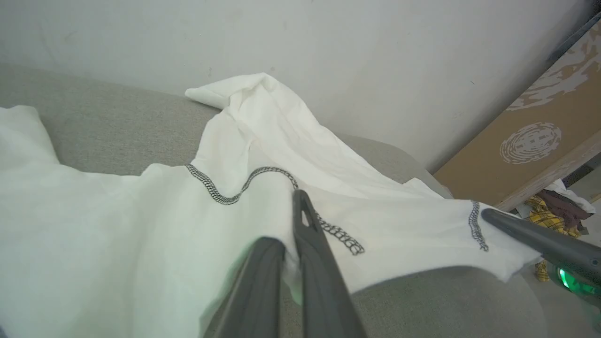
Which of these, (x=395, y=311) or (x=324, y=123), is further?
(x=324, y=123)

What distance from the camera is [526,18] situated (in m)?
0.63

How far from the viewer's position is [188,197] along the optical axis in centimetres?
21.4

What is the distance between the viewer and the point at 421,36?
1.913 feet

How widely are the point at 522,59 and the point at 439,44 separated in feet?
1.33

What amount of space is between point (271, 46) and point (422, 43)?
404mm

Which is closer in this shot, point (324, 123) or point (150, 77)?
point (150, 77)

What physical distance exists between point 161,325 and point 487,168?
970 mm

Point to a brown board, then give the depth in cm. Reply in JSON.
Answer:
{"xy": [530, 140], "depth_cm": 67.1}

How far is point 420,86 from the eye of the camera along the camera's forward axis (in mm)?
709

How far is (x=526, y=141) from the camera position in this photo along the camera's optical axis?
680 mm

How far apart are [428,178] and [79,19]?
0.74m

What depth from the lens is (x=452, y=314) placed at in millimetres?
260

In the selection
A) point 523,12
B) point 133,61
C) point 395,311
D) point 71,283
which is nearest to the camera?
point 71,283

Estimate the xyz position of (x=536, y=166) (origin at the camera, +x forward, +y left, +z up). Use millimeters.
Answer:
(658, -706, -11)

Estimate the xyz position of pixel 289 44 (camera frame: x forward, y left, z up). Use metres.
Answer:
(0.497, 0.020, 0.255)

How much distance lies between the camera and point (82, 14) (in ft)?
1.17

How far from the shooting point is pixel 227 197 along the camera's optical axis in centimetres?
22.9
